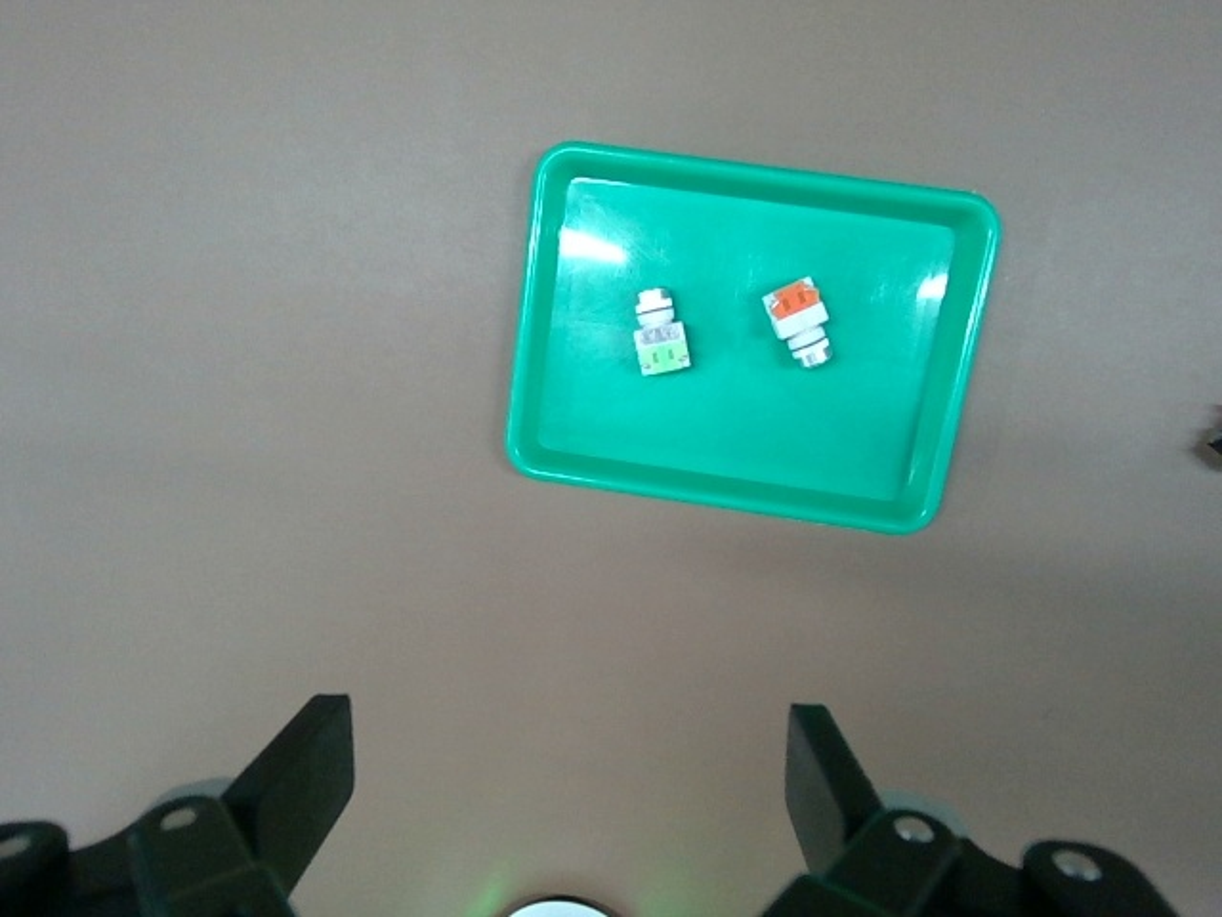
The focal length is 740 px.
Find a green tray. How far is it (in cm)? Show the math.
Pixel: (846, 440)
Endpoints: (522, 310), (969, 367)
Size in pixels = sqrt((969 - 522)^2 + (367 - 310)^2) = 451 px
Real size ≈ 33.5 cm
Depth = focal length * real size / size in pixels = 740 * 33.5 / 451 = 55.0 cm
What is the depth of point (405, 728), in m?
0.67
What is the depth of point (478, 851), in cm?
68.6
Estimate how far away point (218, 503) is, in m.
0.64
